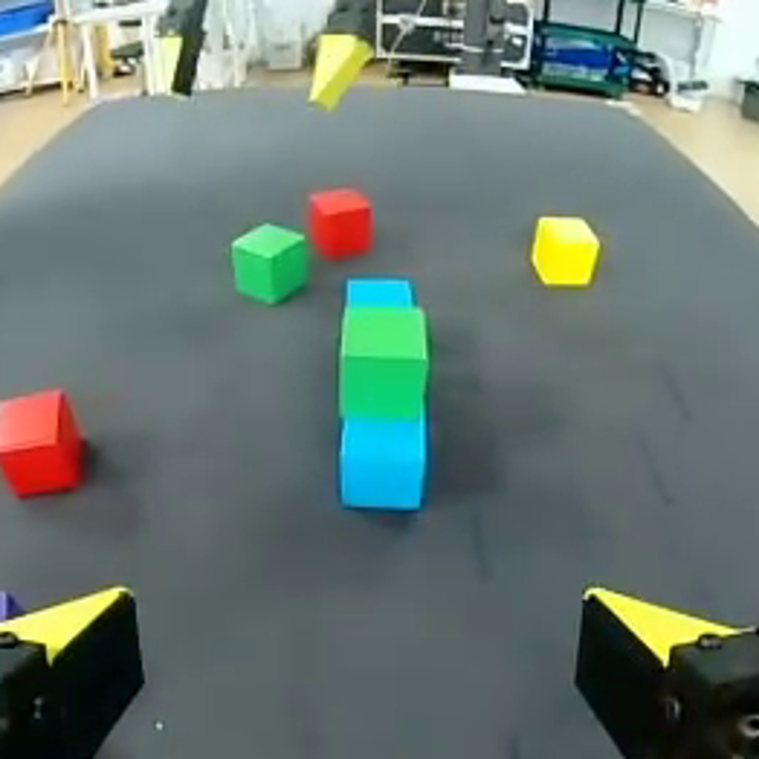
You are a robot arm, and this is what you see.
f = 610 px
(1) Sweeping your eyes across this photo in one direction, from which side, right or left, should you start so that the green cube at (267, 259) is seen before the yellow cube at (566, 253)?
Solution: left
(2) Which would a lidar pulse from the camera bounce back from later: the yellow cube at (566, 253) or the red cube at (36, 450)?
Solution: the yellow cube
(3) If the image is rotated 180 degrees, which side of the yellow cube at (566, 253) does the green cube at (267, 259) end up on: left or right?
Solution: right
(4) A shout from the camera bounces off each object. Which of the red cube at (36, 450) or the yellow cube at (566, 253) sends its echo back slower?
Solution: the yellow cube
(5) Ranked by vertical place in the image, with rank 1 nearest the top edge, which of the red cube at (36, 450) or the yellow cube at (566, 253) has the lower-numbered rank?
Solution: the yellow cube
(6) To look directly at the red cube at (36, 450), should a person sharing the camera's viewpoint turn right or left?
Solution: left
